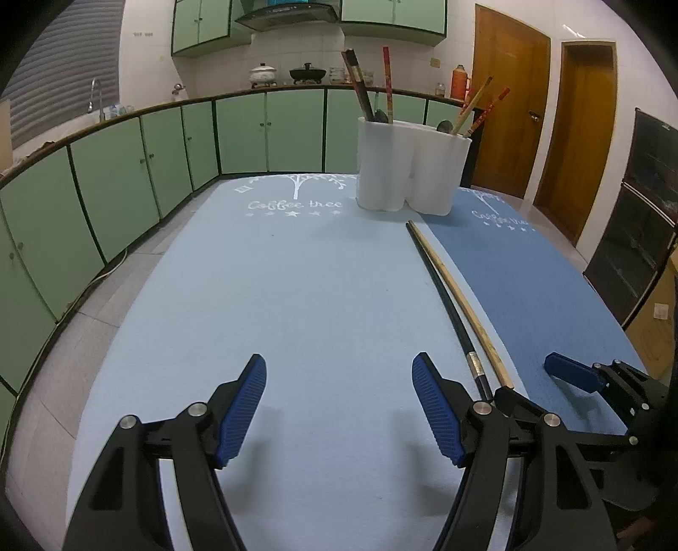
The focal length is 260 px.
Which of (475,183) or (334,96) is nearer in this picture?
(334,96)

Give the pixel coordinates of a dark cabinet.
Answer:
(644, 221)

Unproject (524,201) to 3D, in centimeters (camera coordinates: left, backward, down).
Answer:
(-202.8, -219.0, -95.3)

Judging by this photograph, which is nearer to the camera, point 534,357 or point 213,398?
point 213,398

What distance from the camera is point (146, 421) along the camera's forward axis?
116mm

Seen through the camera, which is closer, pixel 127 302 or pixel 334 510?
pixel 334 510

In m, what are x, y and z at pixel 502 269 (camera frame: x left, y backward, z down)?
(-0.189, -0.257, -0.021)

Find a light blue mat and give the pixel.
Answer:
[276, 297]

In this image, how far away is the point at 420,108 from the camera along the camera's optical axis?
4.839ft

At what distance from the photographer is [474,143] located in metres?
1.57

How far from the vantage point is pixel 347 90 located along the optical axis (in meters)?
1.46

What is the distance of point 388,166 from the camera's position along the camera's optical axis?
29.9 cm

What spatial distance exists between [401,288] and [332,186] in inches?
9.92

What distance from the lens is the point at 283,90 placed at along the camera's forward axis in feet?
4.88

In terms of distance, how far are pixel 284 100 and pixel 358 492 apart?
213.0cm

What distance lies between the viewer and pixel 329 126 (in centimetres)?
167.0

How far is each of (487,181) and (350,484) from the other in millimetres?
2896

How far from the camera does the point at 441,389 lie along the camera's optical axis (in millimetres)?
85

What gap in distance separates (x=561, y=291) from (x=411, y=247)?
0.20m
